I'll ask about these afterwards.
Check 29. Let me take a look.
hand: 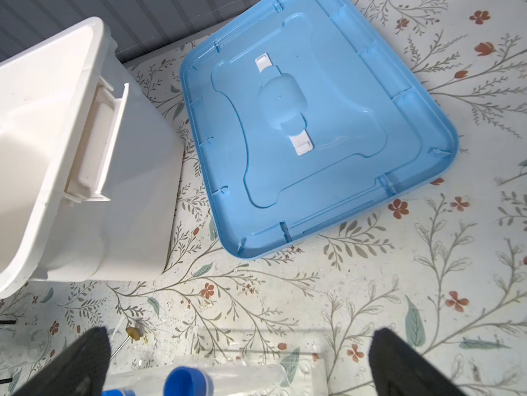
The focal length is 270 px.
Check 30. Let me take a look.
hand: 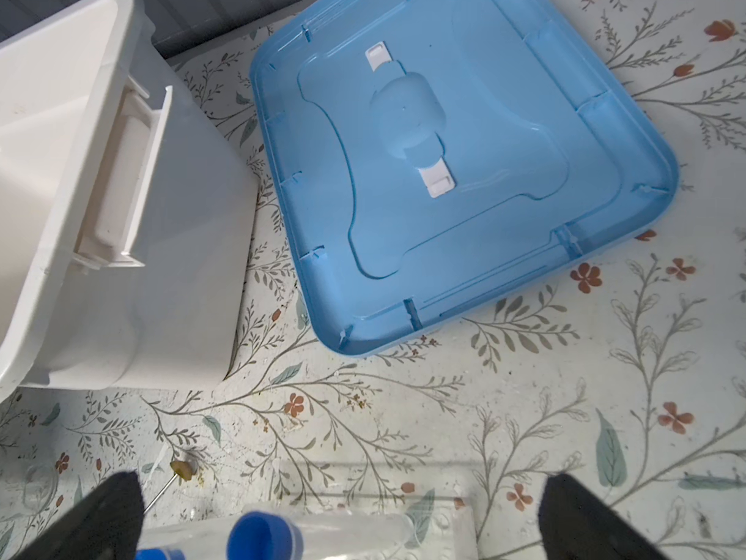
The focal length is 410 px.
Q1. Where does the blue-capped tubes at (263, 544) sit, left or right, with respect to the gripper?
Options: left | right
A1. left

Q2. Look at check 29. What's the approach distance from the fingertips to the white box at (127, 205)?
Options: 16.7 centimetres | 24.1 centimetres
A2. 16.7 centimetres

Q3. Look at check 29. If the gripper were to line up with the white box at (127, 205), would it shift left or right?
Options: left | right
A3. left

